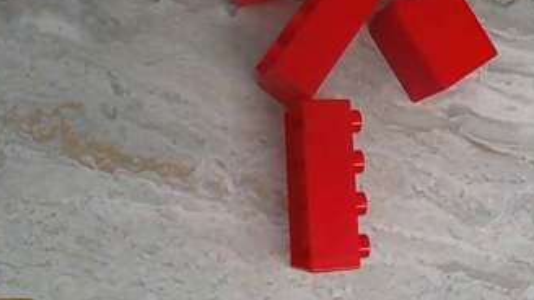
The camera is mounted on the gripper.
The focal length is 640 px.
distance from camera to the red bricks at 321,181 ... 237 millimeters
